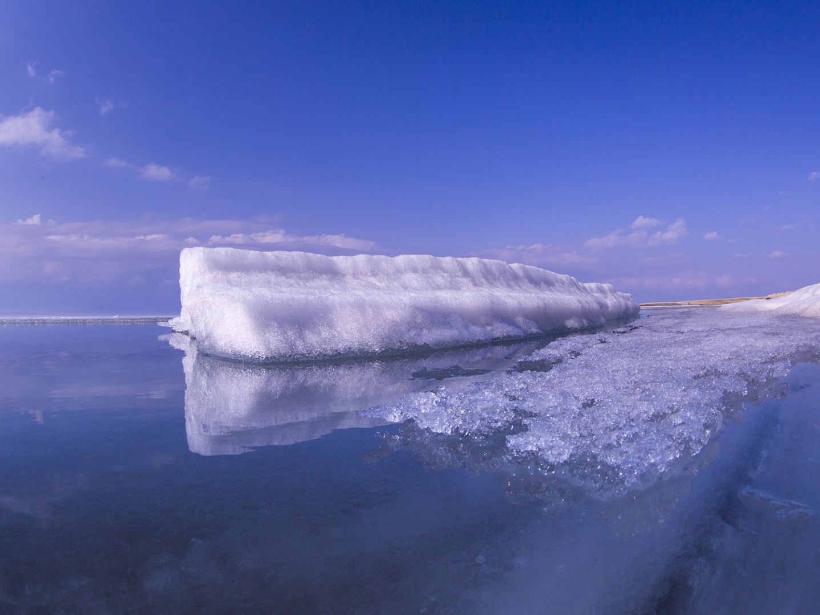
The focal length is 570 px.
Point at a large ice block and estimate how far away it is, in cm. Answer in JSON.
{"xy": [374, 303], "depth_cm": 416.5}
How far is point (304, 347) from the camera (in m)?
3.725
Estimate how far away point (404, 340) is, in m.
4.079
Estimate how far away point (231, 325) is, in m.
3.753
